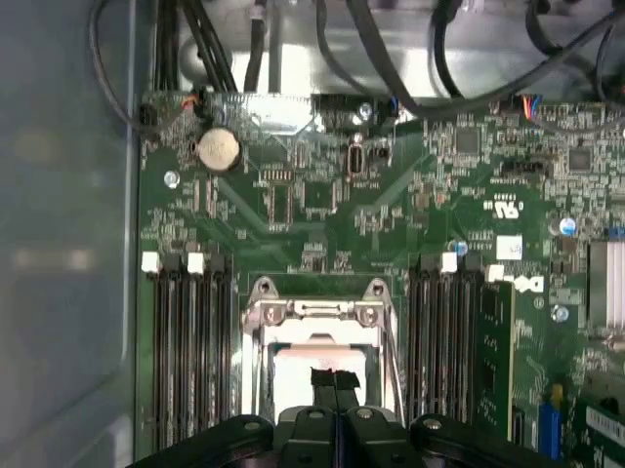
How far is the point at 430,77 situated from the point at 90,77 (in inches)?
6.47

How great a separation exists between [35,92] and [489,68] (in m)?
0.211

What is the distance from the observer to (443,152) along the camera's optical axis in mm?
196

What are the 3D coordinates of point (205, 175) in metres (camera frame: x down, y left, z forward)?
(-0.032, 0.053, 0.193)

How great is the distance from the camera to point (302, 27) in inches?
8.20

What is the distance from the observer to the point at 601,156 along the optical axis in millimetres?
198

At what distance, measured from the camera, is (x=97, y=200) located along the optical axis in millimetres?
160

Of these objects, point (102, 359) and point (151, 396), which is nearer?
point (102, 359)

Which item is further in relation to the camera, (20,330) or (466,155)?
(466,155)

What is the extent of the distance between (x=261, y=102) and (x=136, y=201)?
3.14 inches

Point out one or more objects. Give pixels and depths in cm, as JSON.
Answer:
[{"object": "cpu", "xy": [298, 364], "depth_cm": 18.0}, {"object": "green memory stick", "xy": [493, 352], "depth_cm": 17.5}, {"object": "metal-framed socket", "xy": [317, 312], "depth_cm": 18.9}, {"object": "green motherboard", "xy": [322, 205], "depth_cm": 19.5}]

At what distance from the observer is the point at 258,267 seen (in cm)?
19.4

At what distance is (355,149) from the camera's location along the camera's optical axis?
7.13 inches

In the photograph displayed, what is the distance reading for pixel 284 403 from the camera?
184 millimetres

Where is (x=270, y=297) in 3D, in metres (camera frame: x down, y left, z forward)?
(0.029, 0.020, 0.192)

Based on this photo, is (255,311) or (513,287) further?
(255,311)

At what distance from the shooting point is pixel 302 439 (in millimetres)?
96

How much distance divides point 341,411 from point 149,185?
141 mm
